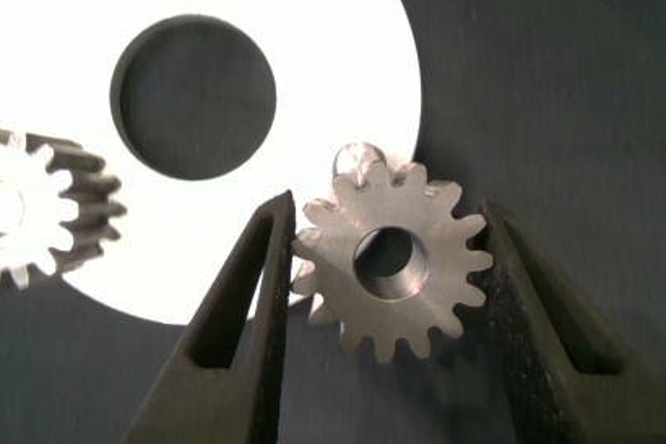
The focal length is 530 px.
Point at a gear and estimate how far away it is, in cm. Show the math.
Location: (21, 212)
Edges: (16, 134), (23, 287)
Size in pixels = √((23 − 16)² + (287 − 134)²) = 153 px
Real size ≈ 4.1 cm
Depth = focal length × real size / size in pixels = 530 × 4.1 / 153 = 14.2 cm
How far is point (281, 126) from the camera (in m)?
0.16
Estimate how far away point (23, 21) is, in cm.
15.5
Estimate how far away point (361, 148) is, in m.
0.15
